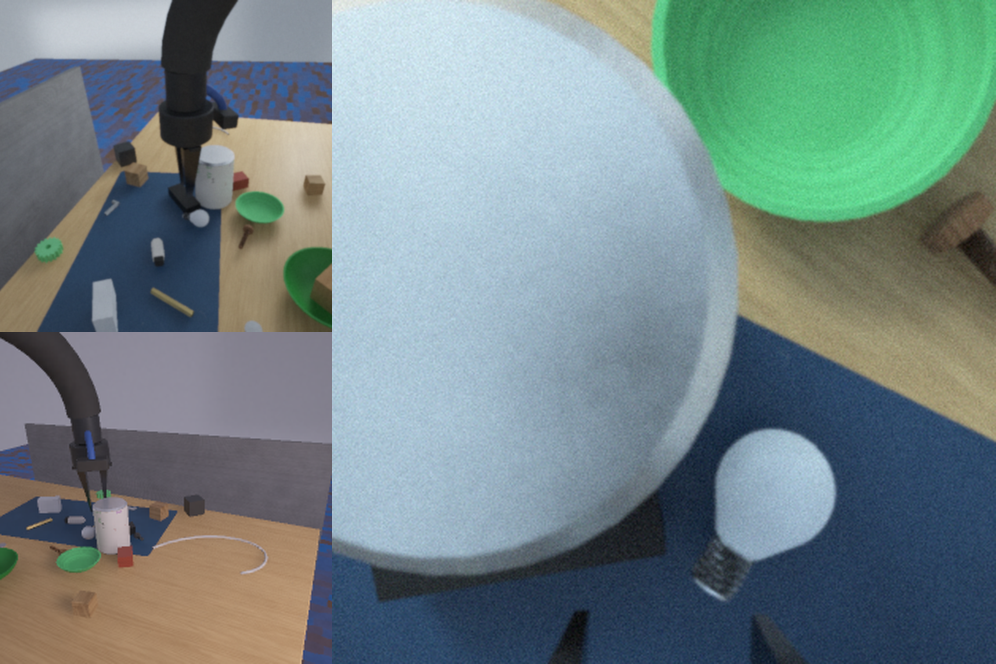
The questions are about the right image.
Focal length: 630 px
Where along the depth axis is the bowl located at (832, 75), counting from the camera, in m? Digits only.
0.179

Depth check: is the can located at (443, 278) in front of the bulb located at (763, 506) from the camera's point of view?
yes

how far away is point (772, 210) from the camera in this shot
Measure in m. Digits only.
0.165

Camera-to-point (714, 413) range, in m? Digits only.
0.187

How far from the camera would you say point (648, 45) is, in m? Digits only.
0.181

